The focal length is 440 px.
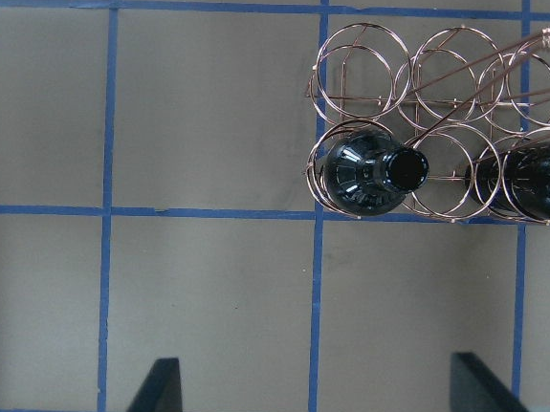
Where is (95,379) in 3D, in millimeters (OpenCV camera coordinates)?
(-208, 200, 516)

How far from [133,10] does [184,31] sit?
0.205ft

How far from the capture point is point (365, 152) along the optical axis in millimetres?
338

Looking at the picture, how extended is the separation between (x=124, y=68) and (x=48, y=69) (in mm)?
88

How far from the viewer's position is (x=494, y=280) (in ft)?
1.674

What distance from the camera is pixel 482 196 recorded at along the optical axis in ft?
1.492

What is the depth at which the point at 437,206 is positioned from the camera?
0.508m

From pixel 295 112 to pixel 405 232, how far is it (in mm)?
189

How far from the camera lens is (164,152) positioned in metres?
0.509

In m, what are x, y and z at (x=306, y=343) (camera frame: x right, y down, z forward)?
(0.037, 0.159, 0.513)

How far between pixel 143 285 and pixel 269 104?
25.4 centimetres

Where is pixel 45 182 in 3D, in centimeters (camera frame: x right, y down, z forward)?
(-26.3, -2.8, 51.1)

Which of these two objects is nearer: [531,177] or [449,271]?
[531,177]

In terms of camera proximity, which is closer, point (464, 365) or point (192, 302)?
point (464, 365)

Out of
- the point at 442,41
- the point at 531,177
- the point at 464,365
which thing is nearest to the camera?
the point at 464,365

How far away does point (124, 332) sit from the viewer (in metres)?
0.515

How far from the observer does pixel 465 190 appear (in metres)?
0.507

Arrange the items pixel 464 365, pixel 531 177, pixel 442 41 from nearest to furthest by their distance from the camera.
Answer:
1. pixel 464 365
2. pixel 531 177
3. pixel 442 41

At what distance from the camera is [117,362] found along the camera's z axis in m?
0.516

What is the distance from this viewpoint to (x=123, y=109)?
50.8cm

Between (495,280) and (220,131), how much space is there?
0.362 m

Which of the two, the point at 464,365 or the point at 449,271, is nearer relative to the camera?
the point at 464,365

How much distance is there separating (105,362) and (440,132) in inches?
18.46
